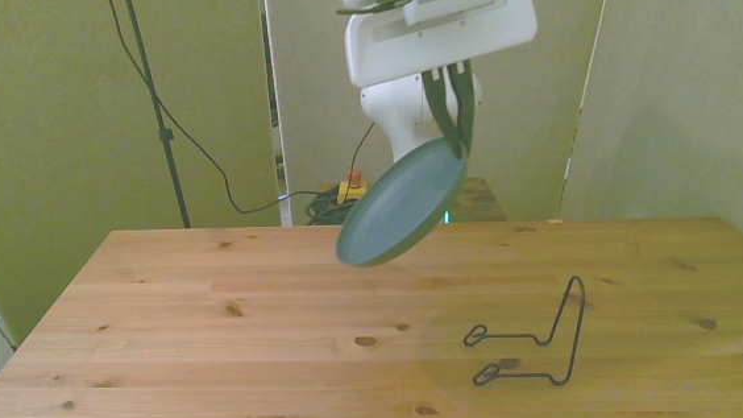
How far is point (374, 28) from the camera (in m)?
0.521
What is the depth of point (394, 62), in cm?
52.9
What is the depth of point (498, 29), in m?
0.527
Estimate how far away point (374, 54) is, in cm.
52.6
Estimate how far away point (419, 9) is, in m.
0.519
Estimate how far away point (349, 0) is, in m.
0.515
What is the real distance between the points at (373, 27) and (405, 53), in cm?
4.1
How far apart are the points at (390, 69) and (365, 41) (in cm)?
3.7
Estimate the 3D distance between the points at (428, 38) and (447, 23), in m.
0.024
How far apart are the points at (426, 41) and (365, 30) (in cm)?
6.3
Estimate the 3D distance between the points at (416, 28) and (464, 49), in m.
0.054
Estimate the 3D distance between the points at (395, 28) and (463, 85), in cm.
9.2
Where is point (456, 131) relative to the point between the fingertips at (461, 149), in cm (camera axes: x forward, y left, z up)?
-1.7, 1.0, 1.6
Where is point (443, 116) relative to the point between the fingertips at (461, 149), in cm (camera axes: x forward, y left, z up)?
-2.1, 2.5, 3.1
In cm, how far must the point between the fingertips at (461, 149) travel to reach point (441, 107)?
5.4
